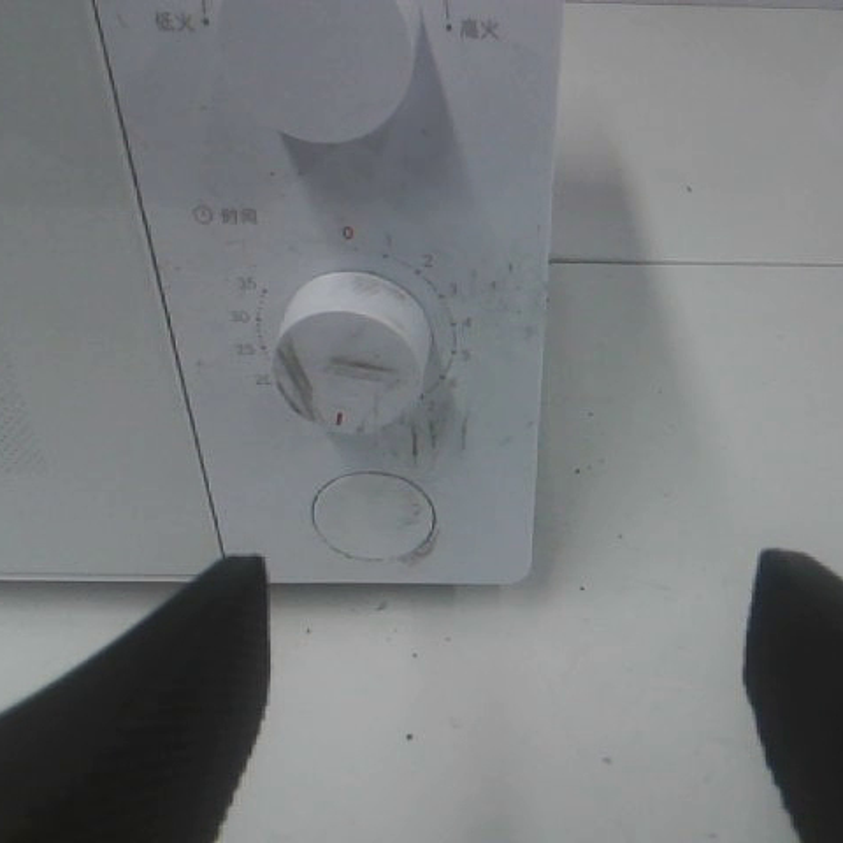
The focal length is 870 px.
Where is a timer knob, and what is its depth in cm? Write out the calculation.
Location: (357, 350)
Edges: (340, 431), (366, 273)
Span in pixels = √((366 − 340)² + (431 − 273)²) = 160 px
True span ≈ 4.0 cm
Distance = focal length × true span ÷ span in pixels = 870 × 4.0 ÷ 160 = 21.8 cm
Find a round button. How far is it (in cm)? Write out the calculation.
Location: (371, 518)
Edges: (313, 517), (436, 517)
Span in pixels = 436 − 313 = 123 px
True span ≈ 3.6 cm
Distance = focal length × true span ÷ span in pixels = 870 × 3.6 ÷ 123 = 25.5 cm
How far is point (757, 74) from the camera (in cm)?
80.3
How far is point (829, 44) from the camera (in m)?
0.897
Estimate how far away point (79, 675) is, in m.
0.085
